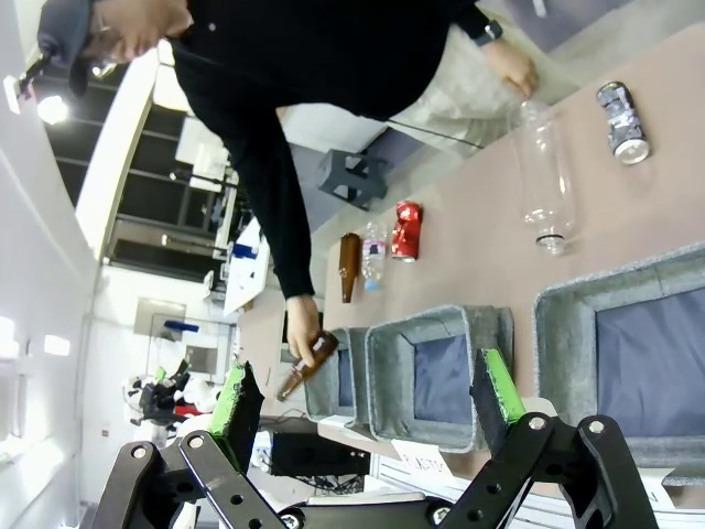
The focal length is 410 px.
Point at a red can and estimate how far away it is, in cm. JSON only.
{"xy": [410, 212], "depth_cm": 85.8}
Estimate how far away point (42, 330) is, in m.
3.02
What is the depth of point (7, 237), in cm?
223.0
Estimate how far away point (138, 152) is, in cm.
564.5
